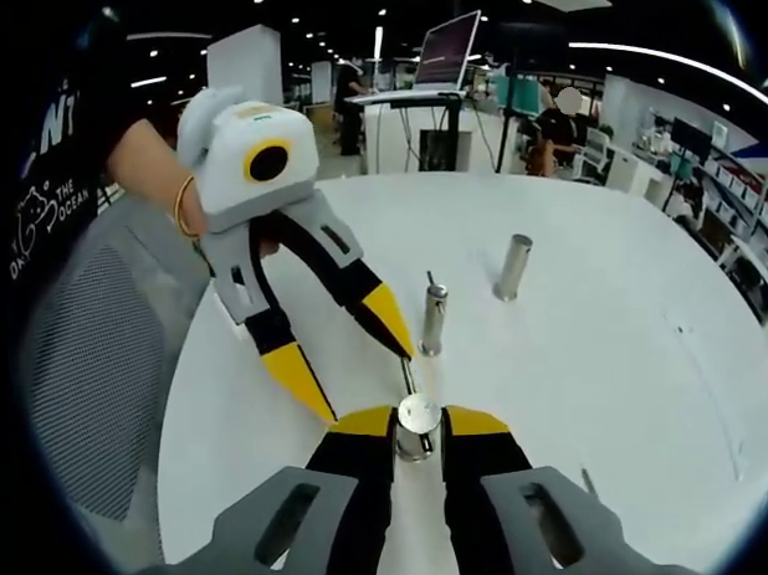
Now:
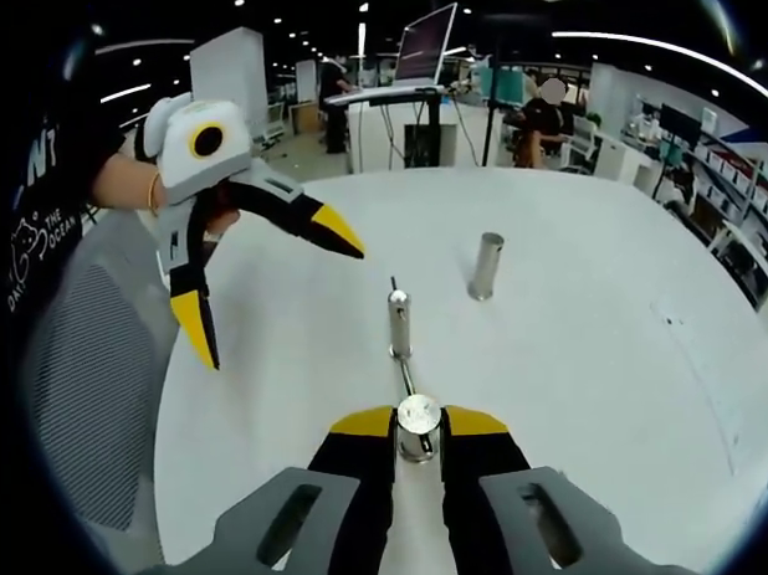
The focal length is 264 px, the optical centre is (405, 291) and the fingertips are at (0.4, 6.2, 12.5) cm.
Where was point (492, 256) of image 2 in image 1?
[520, 257]
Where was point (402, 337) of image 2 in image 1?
[433, 332]
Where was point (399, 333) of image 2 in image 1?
[431, 328]
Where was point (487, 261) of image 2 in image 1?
[516, 262]
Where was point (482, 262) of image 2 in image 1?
[510, 263]
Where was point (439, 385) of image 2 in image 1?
[459, 383]
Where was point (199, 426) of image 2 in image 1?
[205, 421]
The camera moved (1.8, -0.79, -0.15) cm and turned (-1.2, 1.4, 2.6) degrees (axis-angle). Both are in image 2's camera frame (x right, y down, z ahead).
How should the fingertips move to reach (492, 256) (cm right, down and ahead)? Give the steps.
In image 1: (520, 257)
Lens distortion: too large to triangulate
Depth by eye ≈ 21.1 cm
Right of the camera ≈ 7.2 cm
Down from the camera ≈ -2.9 cm
Offset = (right, down, depth) − fingertips = (7.2, -2.9, 21.1) − (0.4, 6.2, 12.5) = (6.8, -9.1, 8.6) cm
Is that point where the fingertips would close? no
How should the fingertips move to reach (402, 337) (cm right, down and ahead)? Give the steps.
In image 1: (433, 332)
Lens distortion: small
Corrected for the turn = (433, 332) rotated by (1.2, -1.4, -2.6) degrees = (428, 325)
Parallax in x = 428 − 402 = 26 px
Pixels from centre = 428 − 405 = 23 px
Depth = (focal length × move right − pixels from centre × move ahead) ÷ parallax = (264 × 1.8 − 23 × (-0.15)) ÷ 26 = (475.2 − (-3.45)) ÷ 26 = 478.65 ÷ 26 = 18.4 cm
Right of the camera = (x − centre x) × depth ÷ focal length = (402 − 405) × 18.4 ÷ 264 = -0.2 cm
Down from the camera = (y − centre y) × depth ÷ focal length = (337 − 291) × 18.4 ÷ 264 = 3.2 cm
Offset = (right, down, depth) − fingertips = (-0.2, 3.2, 18.4) − (0.4, 6.2, 12.5) = (-0.6, -3.0, 5.9) cm
Is that point where the fingertips would close? no
